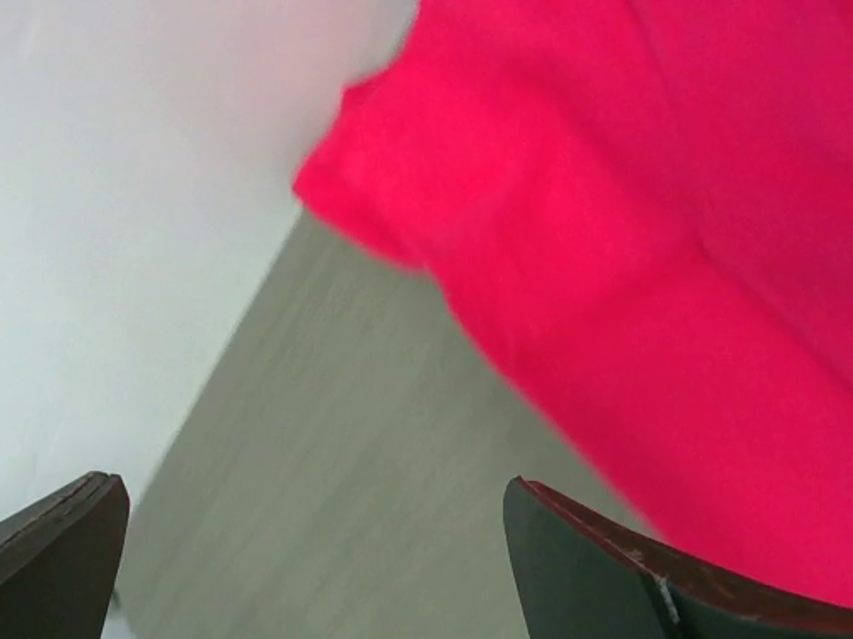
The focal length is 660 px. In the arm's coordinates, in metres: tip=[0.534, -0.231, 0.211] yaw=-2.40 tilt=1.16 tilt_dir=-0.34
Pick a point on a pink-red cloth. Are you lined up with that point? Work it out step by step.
Pink-red cloth: at (625, 184)
Going straight down, the gripper lands at: (647, 469)
Offset right in the picture ≈ -0.003 m
Offset up in the picture ≈ 0.123 m
Picture right, in the arm's axes = (cos(yaw), sin(yaw)) = (cos(-2.40), sin(-2.40)) = (-0.737, -0.675)
Picture up, in the arm's axes = (-sin(yaw), cos(yaw)) = (0.675, -0.737)
Move = offset right * picture right + offset up * picture up = -0.003 * (-0.737, -0.675) + 0.123 * (0.675, -0.737) = (0.085, -0.089) m
New position = tip + move = (0.534, -0.231) + (0.085, -0.089) = (0.619, -0.320) m
Length of the move = sqrt(0.085^2 + (-0.089)^2) = 0.123 m
Lined up (within 0.02 m)? 0.123 >= 0.02, so no
